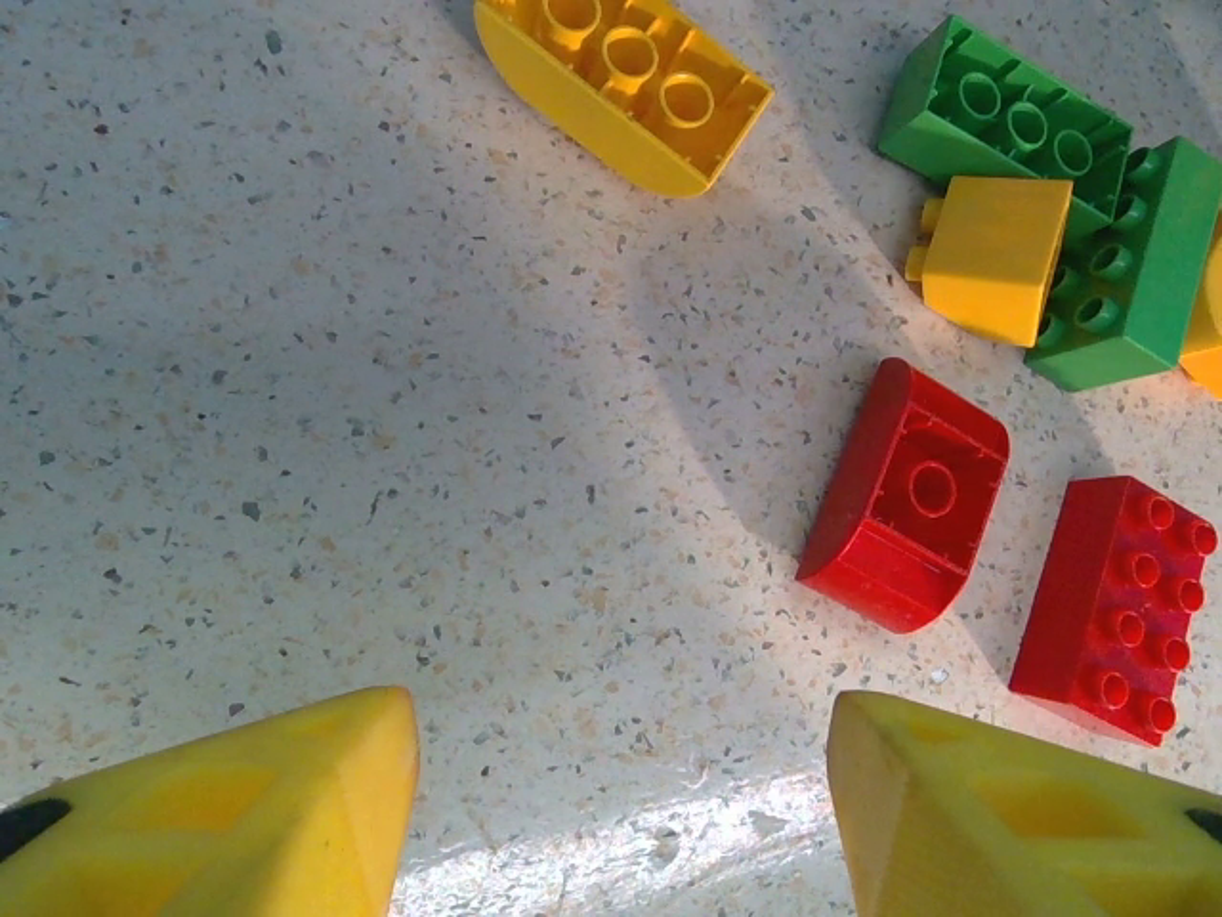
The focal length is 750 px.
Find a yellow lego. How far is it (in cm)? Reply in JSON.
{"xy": [986, 266], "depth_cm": 18.6}
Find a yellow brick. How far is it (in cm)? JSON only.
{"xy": [1203, 344], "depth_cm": 19.8}
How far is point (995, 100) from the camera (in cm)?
19.4
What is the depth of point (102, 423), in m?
0.148
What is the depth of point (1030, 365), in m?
0.213
